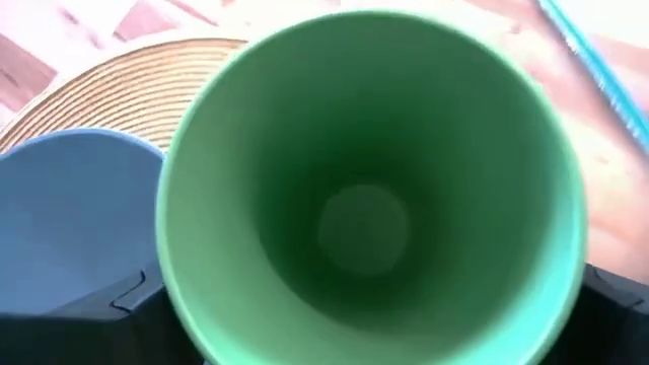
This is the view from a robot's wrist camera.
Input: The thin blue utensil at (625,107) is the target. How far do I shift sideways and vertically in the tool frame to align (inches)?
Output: 6.1 inches right, 1.2 inches up
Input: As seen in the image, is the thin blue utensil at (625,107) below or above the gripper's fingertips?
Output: above
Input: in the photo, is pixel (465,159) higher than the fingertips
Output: yes
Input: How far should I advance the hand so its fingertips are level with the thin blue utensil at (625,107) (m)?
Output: 0.091 metres
